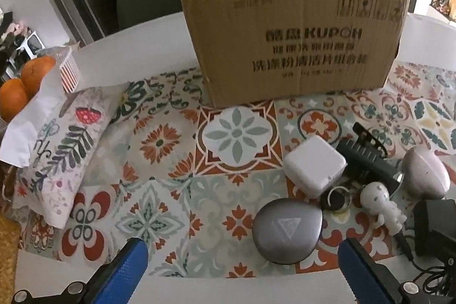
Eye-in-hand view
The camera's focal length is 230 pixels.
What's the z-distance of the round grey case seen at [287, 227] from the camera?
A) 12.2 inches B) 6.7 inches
B) 6.7 inches
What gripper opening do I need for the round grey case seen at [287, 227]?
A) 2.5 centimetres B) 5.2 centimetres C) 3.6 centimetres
B) 5.2 centimetres
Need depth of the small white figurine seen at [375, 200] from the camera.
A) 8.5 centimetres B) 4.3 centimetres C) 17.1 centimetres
C) 17.1 centimetres
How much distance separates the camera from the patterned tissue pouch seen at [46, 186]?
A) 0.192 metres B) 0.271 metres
A) 0.192 metres
